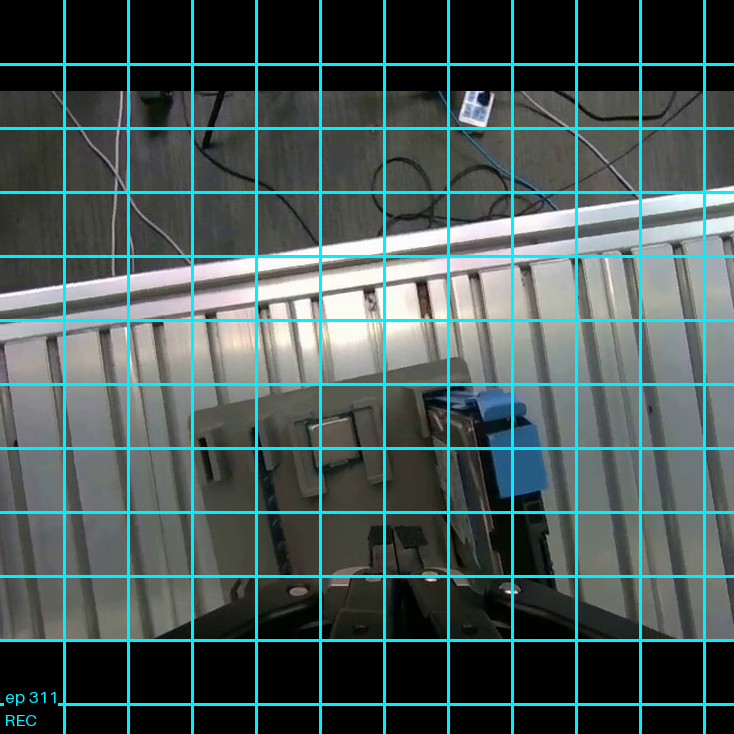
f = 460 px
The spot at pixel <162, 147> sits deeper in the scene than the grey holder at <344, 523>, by 0.864 m.
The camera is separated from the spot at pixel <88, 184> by 1.189 m.
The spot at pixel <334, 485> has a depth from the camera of 0.328 m.
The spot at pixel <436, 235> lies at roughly 0.343 m from the camera.
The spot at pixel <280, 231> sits 1.194 m from the camera.
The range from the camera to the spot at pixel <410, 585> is 0.114 m.
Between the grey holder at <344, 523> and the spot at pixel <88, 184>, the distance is 1.270 m.
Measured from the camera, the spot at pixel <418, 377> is 0.332 m away.
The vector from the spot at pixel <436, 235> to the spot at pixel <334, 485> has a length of 0.200 m.
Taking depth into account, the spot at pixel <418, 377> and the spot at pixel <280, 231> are 0.974 m apart.
